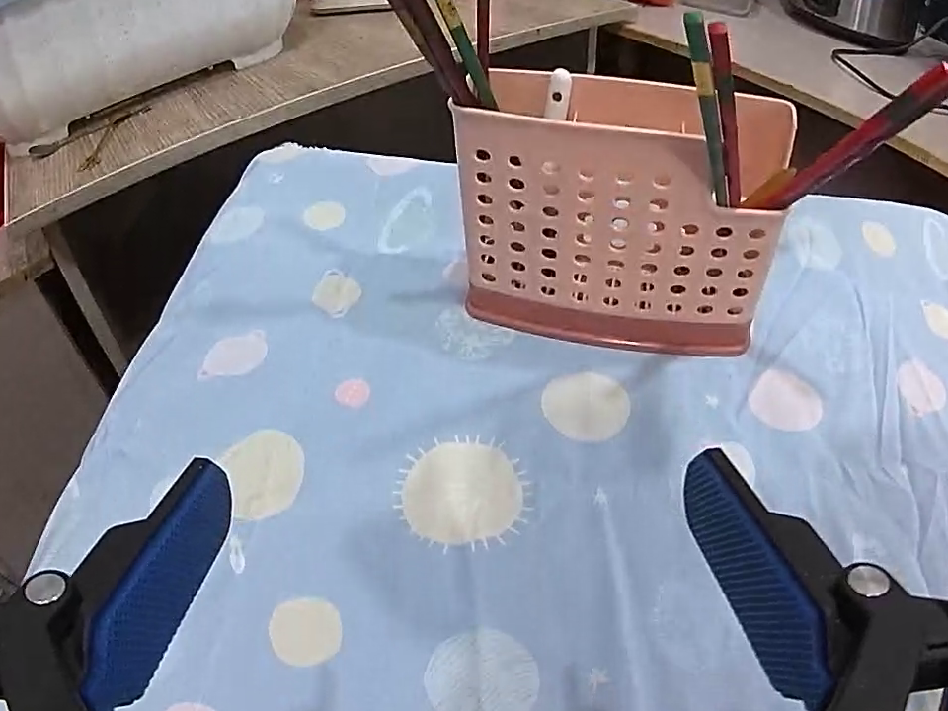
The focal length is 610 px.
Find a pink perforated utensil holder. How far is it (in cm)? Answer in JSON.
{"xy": [597, 235], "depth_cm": 32.4}
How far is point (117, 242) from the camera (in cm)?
56.6
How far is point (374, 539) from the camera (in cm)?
27.5
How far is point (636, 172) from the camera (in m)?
0.291
